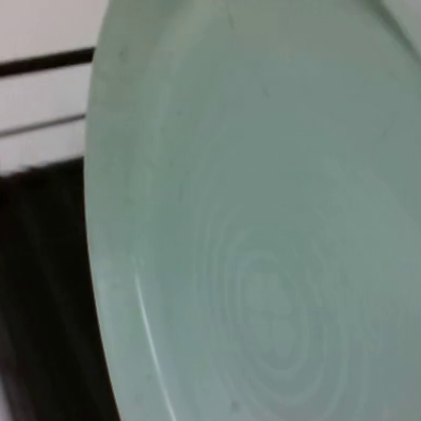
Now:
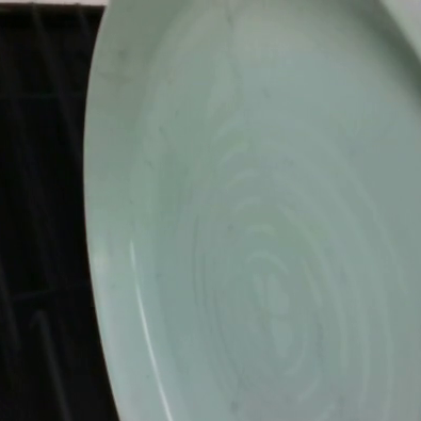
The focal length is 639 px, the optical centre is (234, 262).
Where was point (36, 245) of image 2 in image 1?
hidden
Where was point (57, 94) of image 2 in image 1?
hidden
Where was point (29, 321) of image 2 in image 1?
hidden
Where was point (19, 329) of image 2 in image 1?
hidden
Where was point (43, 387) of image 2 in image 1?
out of view
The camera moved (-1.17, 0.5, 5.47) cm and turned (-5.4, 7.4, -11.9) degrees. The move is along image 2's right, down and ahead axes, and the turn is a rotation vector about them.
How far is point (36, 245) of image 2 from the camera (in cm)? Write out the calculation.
Same point in image 1: hidden, so can't triangulate
Depth by eye ≈ 35.7 cm
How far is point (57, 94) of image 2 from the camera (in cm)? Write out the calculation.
Same point in image 1: hidden, so can't triangulate
Depth by eye ≈ 39.1 cm
